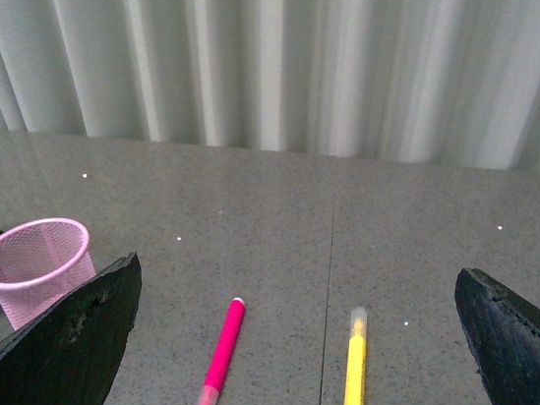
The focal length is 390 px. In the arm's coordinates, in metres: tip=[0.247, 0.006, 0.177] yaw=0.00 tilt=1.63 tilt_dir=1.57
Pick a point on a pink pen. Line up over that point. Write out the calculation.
Pink pen: at (213, 381)
Where the gripper would land: below the image
Error right in the image ~ -0.060 m
Error up in the image ~ 0.137 m
Image right, in the arm's axes = (cos(yaw), sin(yaw)) = (cos(0.00), sin(0.00)) = (1.000, 0.000)
Image up, in the arm's axes = (-sin(yaw), cos(yaw)) = (0.000, 1.000)
Move = error right * image right + error up * image up = -0.060 * (1.000, 0.000) + 0.137 * (0.000, 1.000) = (-0.060, 0.137) m
Target = tip + move = (0.247, 0.006) + (-0.060, 0.137) = (0.187, 0.143) m
Length of the move = sqrt((-0.060)**2 + 0.137**2) = 0.150 m
Lined up before the move (within 0.02 m)? 0.150 >= 0.02, so no
